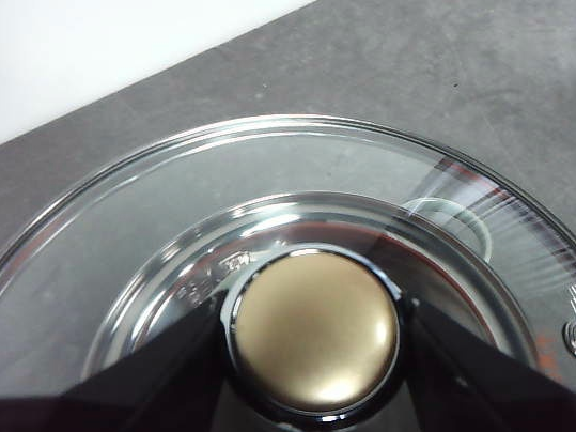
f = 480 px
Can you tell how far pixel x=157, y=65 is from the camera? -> 68.0cm.
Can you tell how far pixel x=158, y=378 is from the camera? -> 8.7cm.
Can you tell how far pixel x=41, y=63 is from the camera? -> 58.2cm.
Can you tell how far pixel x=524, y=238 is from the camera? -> 17.9cm.
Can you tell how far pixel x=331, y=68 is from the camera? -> 65.4cm.
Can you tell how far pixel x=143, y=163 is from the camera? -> 20.0cm.
